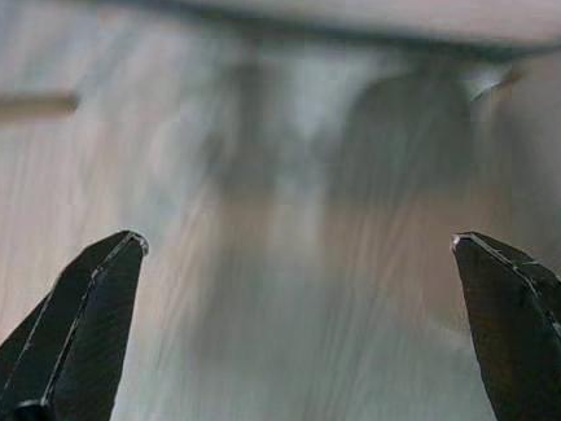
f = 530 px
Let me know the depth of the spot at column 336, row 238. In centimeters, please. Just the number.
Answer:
51.6
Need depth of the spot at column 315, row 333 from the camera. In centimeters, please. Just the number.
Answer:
52.5
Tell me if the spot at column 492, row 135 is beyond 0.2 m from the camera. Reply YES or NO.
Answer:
YES
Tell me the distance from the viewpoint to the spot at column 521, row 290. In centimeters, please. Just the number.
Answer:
8.7
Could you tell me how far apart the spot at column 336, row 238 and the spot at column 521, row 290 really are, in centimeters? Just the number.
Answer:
43.0
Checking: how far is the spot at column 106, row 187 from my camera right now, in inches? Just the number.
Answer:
22.1
